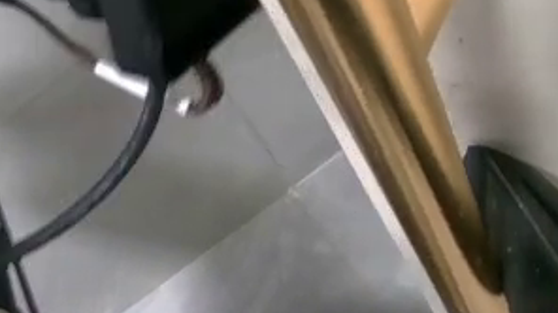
**What's the camera's distance to point x=321, y=214 (m)? No need to be exact. Leave out the unit.**
0.88

**Estimate the camera's range to point x=44, y=170. [m] No need to be exact. Leave out the unit.**
0.73

**I'd like the distance from the camera to point x=157, y=304. [m] No need to be exact. Leave out the unit.**
0.92

**What's the z-distance of point x=272, y=289 from the camera (m)? No need to be exact. Leave out the unit.**
0.84

**How far away from the viewer does point x=240, y=236 sit (m)? No need to be exact. Leave out the unit.**
0.92

**From this vantage point, how far off is point x=279, y=108 (m)? No need to be exact. Leave out the unit.**
0.83

